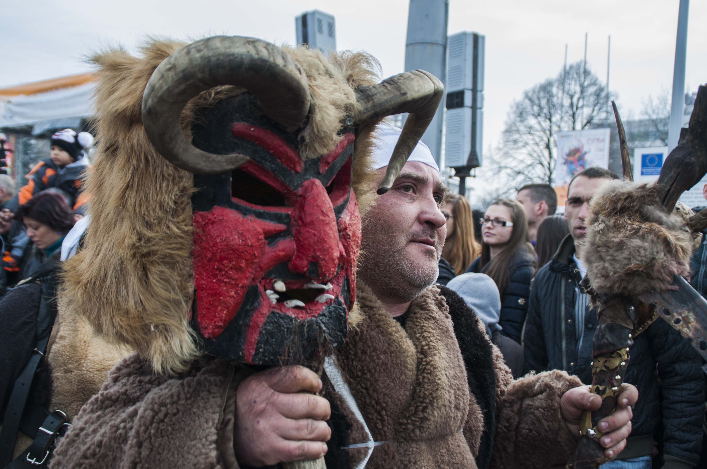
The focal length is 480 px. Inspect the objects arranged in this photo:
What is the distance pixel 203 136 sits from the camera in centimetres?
109

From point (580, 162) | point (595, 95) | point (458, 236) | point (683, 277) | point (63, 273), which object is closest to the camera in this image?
point (63, 273)

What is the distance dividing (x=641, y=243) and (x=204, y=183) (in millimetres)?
1292

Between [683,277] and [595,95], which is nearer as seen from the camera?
[683,277]

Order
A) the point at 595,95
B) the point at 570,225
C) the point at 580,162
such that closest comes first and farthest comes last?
the point at 570,225 → the point at 580,162 → the point at 595,95

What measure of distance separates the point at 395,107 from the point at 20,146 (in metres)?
15.6

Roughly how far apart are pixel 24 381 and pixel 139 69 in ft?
5.92

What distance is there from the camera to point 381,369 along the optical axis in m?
1.54

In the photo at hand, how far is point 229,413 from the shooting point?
109 centimetres

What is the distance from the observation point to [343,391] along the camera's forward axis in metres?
1.48

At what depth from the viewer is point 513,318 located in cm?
355

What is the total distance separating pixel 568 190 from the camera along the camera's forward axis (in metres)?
3.35

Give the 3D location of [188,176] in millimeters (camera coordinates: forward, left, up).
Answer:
(1098, 375, 132)

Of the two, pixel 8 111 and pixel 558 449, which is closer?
pixel 558 449

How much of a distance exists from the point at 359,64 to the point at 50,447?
2.10 metres

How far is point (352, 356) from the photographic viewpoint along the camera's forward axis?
1.53m

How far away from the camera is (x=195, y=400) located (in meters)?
1.08

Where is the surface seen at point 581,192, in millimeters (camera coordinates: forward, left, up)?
(3209, -1516, 280)

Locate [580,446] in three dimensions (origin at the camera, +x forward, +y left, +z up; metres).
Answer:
(1.60, -0.75, -0.71)

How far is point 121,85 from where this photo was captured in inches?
43.9

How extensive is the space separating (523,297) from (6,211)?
5.02 metres

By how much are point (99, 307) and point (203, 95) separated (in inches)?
22.0
